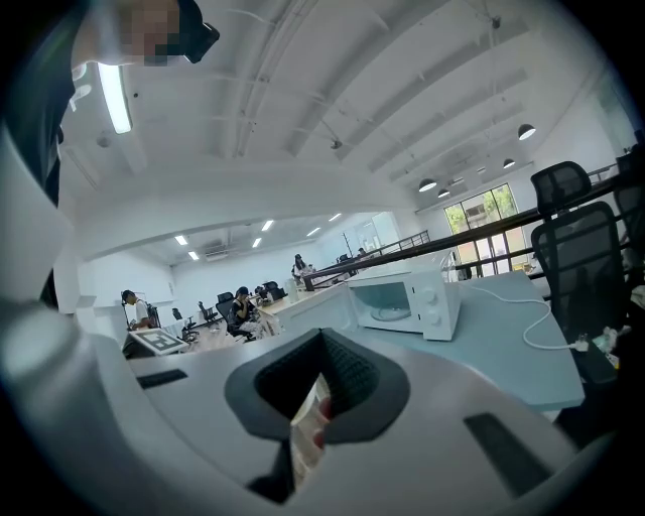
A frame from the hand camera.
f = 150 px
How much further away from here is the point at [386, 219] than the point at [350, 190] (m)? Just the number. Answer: 1.2
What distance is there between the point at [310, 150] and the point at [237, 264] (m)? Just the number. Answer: 4.9
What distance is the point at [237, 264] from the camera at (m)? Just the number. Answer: 5.6
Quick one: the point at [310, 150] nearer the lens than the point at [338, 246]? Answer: yep
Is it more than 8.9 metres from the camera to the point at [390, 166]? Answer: nope
